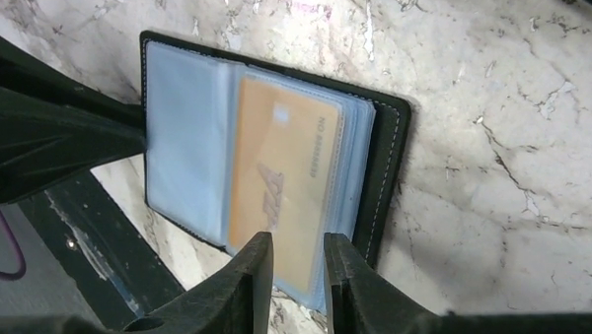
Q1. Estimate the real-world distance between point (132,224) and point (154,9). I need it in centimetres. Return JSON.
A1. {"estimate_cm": 14.4}

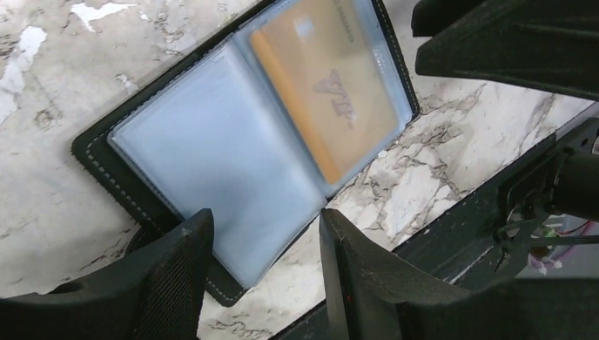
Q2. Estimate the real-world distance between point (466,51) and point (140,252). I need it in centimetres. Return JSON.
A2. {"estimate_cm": 13.4}

